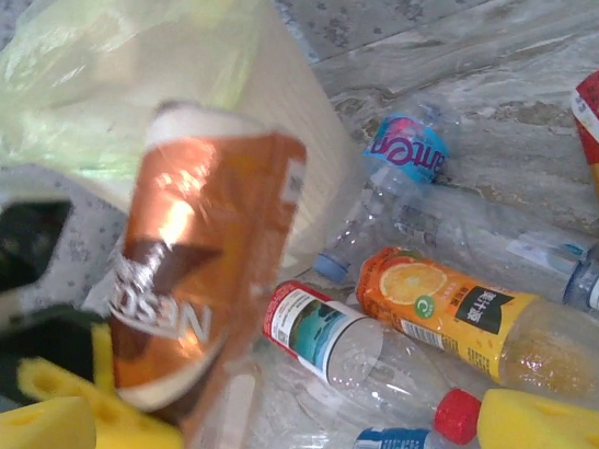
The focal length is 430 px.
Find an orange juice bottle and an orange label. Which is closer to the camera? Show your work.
Orange juice bottle: at (537, 345), depth ≈ 24.8 cm
Orange label: at (441, 307), depth ≈ 29.1 cm
Depths: 24.8 < 29.1
Closer: orange juice bottle
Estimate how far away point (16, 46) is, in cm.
24.8
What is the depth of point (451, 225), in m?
0.33
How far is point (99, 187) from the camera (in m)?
0.35
